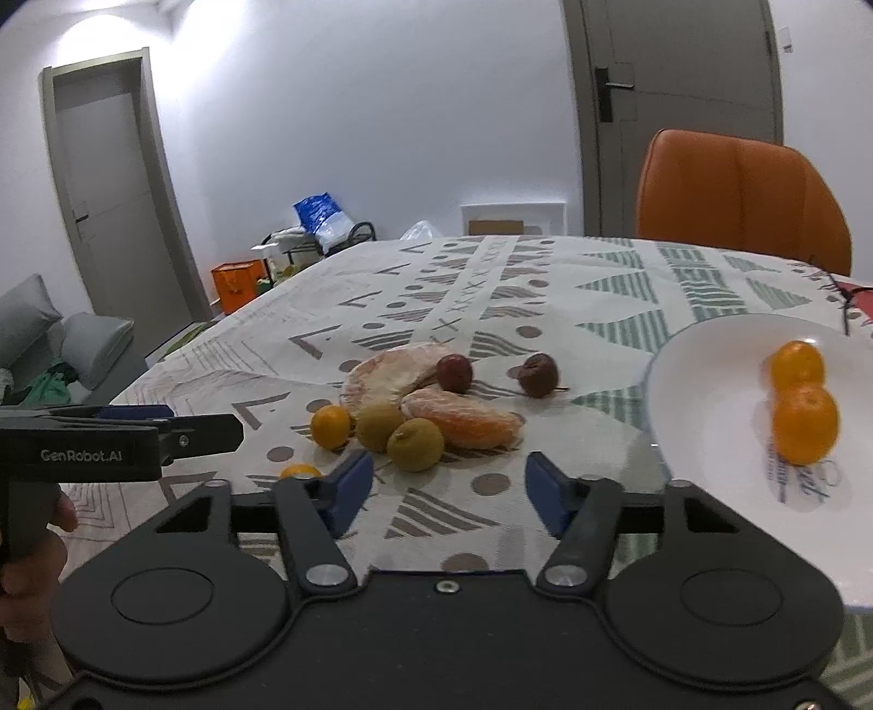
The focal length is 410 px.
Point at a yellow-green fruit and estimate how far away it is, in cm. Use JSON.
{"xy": [416, 444], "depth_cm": 19.3}
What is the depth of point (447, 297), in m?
0.380
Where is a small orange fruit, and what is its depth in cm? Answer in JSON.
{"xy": [332, 422], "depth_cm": 22.0}
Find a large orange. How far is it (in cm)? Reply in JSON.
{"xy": [798, 363], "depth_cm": 16.9}
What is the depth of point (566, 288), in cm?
35.6
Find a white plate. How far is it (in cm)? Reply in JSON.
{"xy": [707, 388], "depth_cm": 19.6}
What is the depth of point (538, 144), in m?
1.482
